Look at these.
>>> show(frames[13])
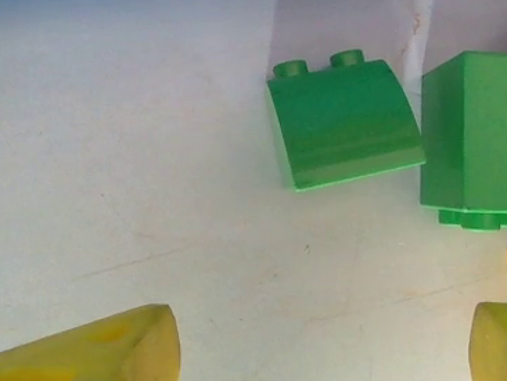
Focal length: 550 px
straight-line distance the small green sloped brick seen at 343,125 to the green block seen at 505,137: 3.8 cm
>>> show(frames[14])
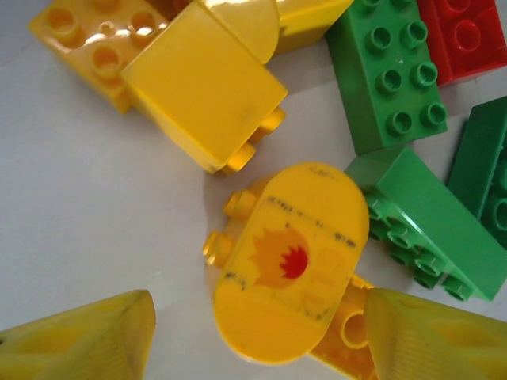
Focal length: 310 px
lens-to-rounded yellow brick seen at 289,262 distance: 9.4 cm
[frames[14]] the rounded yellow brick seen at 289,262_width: 4.0 cm
